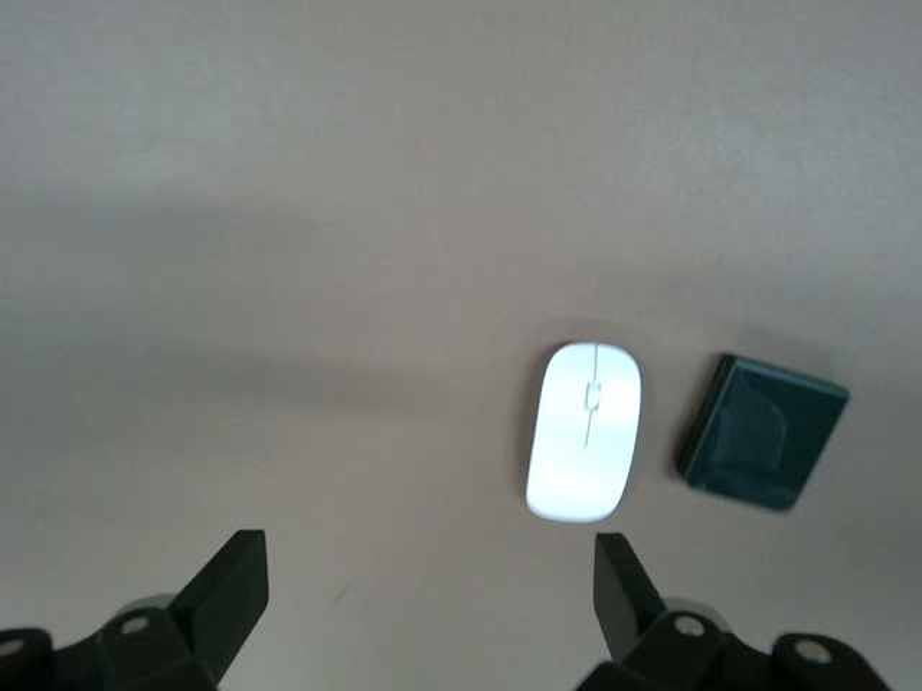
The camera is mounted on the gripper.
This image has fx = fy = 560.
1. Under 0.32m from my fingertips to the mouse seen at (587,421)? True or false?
true
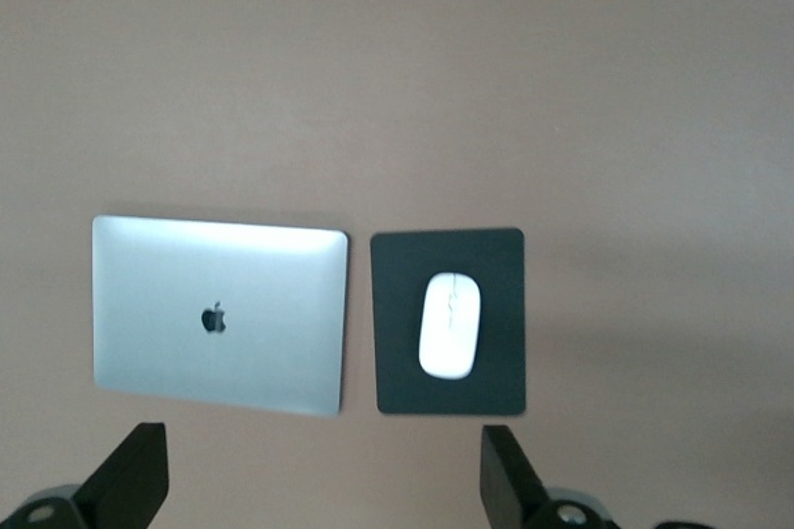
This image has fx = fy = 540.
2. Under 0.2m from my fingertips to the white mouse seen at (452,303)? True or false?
false
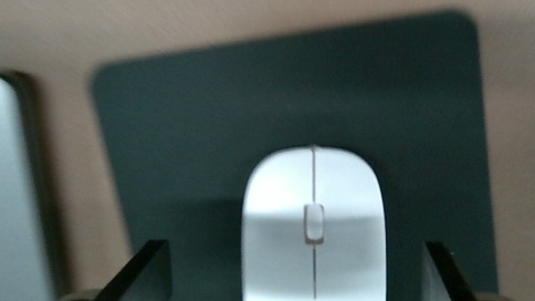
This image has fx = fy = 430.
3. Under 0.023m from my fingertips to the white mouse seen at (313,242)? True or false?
true
